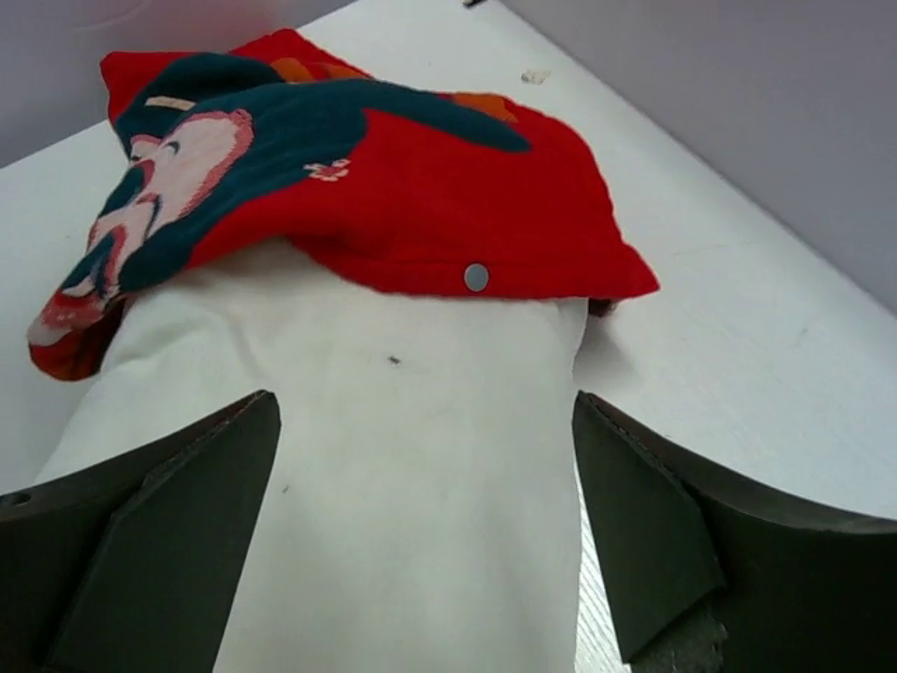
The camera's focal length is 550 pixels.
Q: By how much, and which way, is the plump white pillow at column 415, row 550 off to the side of the gripper? (in centimetres)
A: Left: 0.8 cm
Q: Range to the plump white pillow? (in centimetres)
A: 22.8 cm
